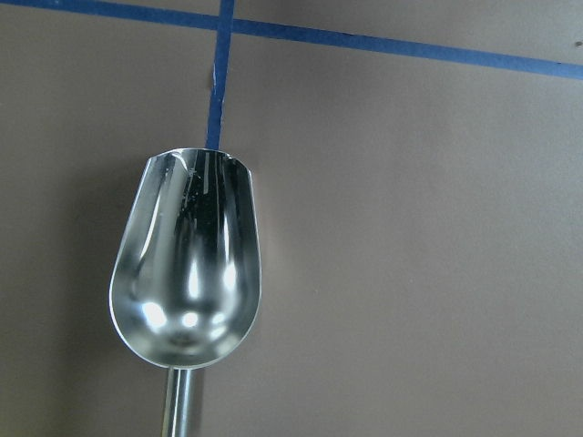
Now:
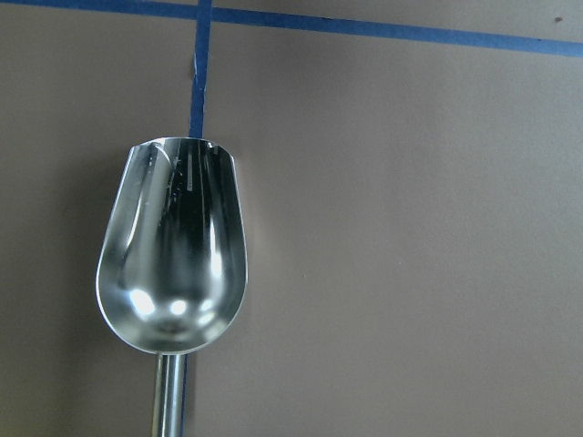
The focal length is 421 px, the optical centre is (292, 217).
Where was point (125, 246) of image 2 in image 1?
[139, 257]
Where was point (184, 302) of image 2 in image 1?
[196, 315]
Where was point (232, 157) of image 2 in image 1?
[249, 169]
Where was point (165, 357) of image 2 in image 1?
[176, 371]
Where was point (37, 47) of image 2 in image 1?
[55, 52]
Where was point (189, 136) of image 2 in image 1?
[206, 147]
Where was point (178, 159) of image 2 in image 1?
[194, 171]
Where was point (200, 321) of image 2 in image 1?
[212, 335]
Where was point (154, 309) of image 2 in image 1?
[165, 322]
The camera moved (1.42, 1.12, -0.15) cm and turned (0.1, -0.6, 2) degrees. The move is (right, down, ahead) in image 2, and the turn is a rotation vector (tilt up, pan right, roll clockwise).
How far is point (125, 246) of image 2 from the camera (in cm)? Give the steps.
Match in image 1: (139, 257)
Lens distortion: small
Corrected for the turn = (139, 257) rotated by (-0.1, 0.6, -2) degrees = (145, 263)
Disparity in x = 145 - 125 = 20 px
Pixels from centre = 145 - 292 = -147 px
Depth = (focal length × move right - pixels from centre × move ahead) / disparity = (421 × 1.42 - (-147) × (-0.15)) / 20 = (597.82 - 22.05) / 20 = 575.77 / 20 = 28.8 cm
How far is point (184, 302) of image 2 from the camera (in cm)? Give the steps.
Match in image 1: (196, 315)
Lens distortion: small
Corrected for the turn = (196, 315) rotated by (-0.1, 0.6, -2) degrees = (204, 319)
Disparity in x = 204 - 184 = 20 px
Pixels from centre = 204 - 292 = -88 px
Depth = (focal length × move right - pixels from centre × move ahead) / disparity = (421 × 1.42 - (-88) × (-0.15)) / 20 = (597.82 - 13.2) / 20 = 584.62 / 20 = 29.2 cm
